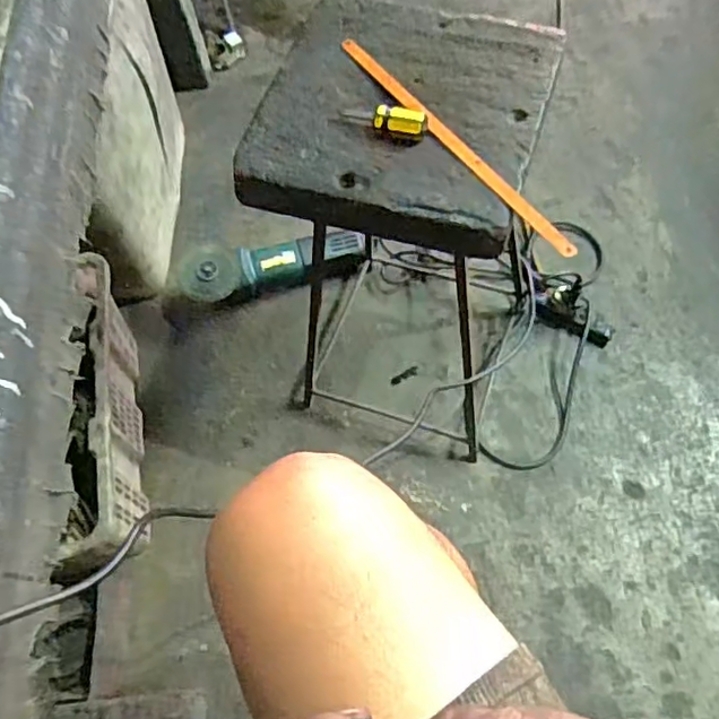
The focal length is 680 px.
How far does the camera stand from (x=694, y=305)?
3.398ft

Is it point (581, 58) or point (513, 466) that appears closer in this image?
point (513, 466)

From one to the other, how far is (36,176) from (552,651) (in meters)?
0.772

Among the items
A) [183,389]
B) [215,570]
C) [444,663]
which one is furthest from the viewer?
[183,389]

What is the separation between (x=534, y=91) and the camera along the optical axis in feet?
1.922

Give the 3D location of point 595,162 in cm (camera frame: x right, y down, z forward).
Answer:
(40.1, -33.6, 115.6)

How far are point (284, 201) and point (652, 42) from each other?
1048mm

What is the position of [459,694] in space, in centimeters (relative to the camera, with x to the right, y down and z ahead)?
(5.0, 16.7, 33.8)

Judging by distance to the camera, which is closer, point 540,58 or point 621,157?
point 540,58

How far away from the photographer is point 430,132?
574 mm

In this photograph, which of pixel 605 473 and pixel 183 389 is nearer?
pixel 605 473

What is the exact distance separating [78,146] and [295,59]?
0.703ft

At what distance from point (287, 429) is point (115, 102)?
49.2 centimetres

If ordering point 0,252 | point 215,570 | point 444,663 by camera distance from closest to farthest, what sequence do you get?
point 444,663 → point 215,570 → point 0,252

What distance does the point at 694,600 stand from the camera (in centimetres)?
85.5

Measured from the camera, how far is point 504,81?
1.955 feet

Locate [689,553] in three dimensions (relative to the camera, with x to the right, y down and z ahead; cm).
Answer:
(42.6, 25.1, 88.1)

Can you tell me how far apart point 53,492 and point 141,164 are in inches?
23.51

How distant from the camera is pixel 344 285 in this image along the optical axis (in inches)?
42.98

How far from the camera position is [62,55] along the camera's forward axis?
0.619 metres

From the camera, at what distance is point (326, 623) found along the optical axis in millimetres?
346

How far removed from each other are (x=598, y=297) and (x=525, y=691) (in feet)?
2.579

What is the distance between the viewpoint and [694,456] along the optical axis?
3.067ft
